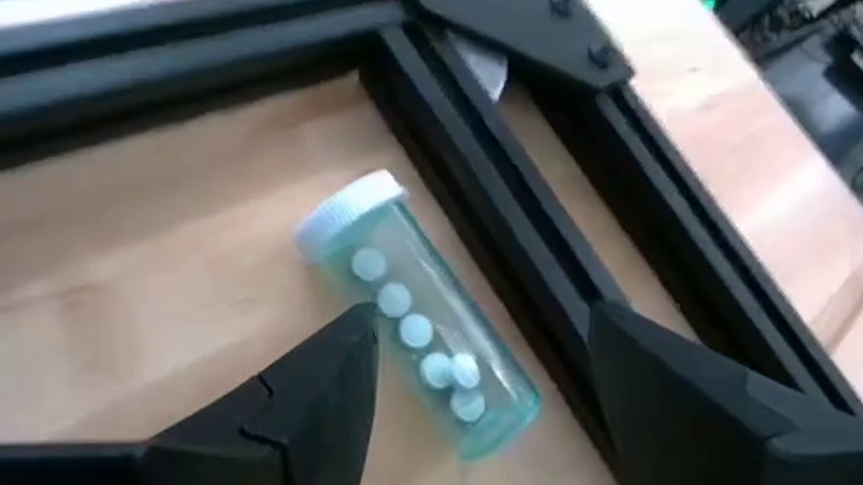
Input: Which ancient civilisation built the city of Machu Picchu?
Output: Machu Picchu was built by the Inca civilisation.
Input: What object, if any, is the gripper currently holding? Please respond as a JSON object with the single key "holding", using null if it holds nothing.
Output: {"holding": null}
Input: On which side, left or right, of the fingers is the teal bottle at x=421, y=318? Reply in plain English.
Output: With the gripper as reference, the teal bottle at x=421, y=318 sits to the left.
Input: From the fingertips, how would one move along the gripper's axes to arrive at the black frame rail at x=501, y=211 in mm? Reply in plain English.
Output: Using the gripper's own axes, the move from the fingertips to the black frame rail at x=501, y=211 is 4mm right, 10mm up and 35mm forward.
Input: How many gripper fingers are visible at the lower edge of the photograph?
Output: There are two gripper fingers visible.
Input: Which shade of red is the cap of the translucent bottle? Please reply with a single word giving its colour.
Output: White
